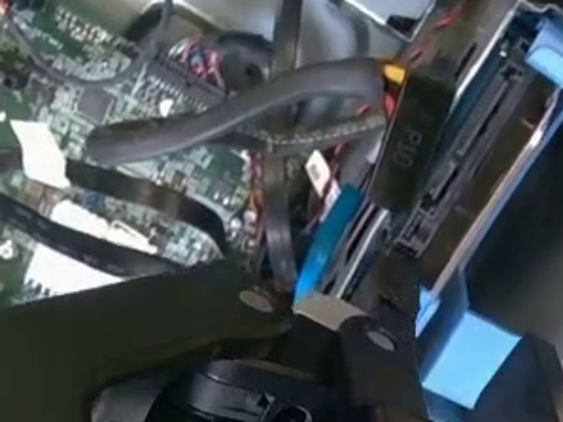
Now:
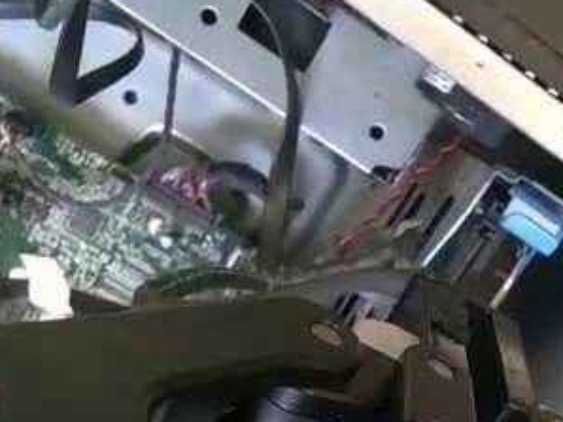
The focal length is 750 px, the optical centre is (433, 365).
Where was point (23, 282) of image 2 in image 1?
[16, 152]
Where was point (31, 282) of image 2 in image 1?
[24, 152]
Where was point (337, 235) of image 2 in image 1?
[359, 114]
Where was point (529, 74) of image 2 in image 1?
out of view
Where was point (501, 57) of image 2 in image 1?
out of view
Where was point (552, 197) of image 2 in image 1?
out of view
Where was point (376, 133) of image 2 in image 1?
out of view
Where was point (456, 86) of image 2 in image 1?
out of view
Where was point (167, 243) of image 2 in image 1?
hidden
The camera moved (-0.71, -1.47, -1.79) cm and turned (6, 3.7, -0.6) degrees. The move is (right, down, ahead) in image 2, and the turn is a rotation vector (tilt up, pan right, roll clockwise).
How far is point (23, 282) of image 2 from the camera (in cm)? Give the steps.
Same point in image 1: (16, 152)
Lens distortion: small
Without the rotation = (16, 152) rotated by (-6, -3.7, 0.6) degrees = (-37, 224)
Disparity in x = -37 - 23 = -60 px
Pixels from centre = -37 - 433 = -470 px
Depth = (focal length * move right - pixels from centre * move ahead) / disparity = (750 * (-0.71) - (-470) * (-1.79)) / (-60) = (-532.5 - 841.3) / (-60) = -1373.8 / (-60) = 22.9 cm
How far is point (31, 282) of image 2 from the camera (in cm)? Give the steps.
Same point in image 1: (24, 152)
Lens distortion: small
Without the rotation = (24, 152) rotated by (-6, -3.7, 0.6) degrees = (-28, 224)
Disparity in x = -28 - 31 = -59 px
Pixels from centre = -28 - 433 = -461 px
Depth = (focal length * move right - pixels from centre * move ahead) / disparity = (750 * (-0.71) - (-461) * (-1.79)) / (-59) = (-532.5 - 825.19) / (-59) = -1357.69 / (-59) = 23.0 cm
